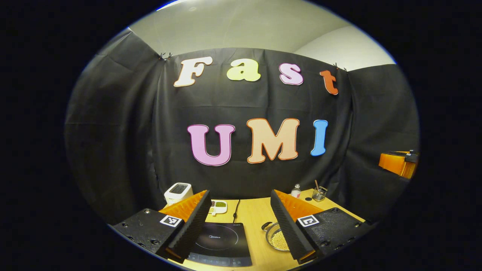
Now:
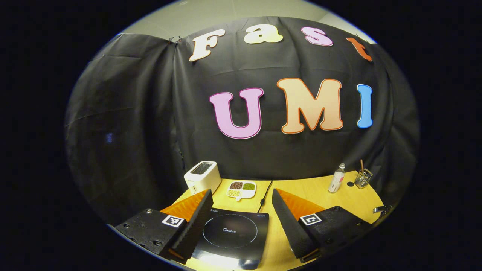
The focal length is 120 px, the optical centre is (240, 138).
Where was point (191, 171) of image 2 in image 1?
[169, 191]
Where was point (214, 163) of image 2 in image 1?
[188, 185]
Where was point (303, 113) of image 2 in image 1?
[265, 147]
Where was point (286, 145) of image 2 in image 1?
[250, 171]
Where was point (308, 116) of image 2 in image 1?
[269, 149]
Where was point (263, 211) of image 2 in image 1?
[238, 221]
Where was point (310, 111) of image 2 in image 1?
[271, 145]
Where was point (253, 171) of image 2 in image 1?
[223, 192]
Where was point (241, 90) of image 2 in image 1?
[217, 125]
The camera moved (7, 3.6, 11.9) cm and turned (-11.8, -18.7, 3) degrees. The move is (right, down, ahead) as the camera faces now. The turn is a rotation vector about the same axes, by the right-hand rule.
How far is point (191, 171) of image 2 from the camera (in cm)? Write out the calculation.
Same point in image 1: (169, 191)
Lens distortion: too large to triangulate
Depth by eye ≈ 53.2 cm
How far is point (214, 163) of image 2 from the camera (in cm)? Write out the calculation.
Same point in image 1: (188, 185)
Lens distortion: too large to triangulate
Depth by eye ≈ 61.5 cm
